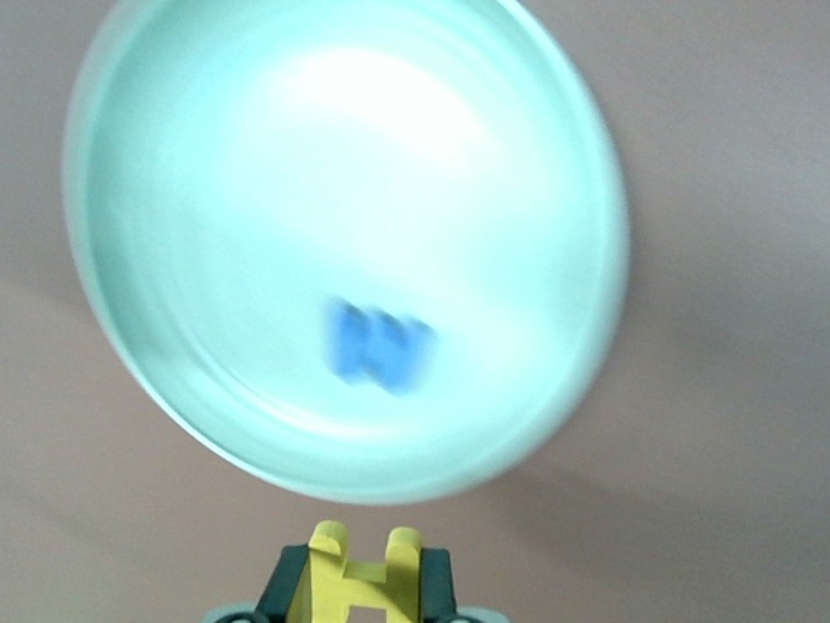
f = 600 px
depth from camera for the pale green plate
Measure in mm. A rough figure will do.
Close to 258 mm.

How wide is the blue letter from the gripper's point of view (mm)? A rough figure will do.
That'd be about 29 mm.

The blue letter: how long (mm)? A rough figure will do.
Looks like 40 mm.

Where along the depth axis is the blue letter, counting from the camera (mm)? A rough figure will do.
Depth: 236 mm.

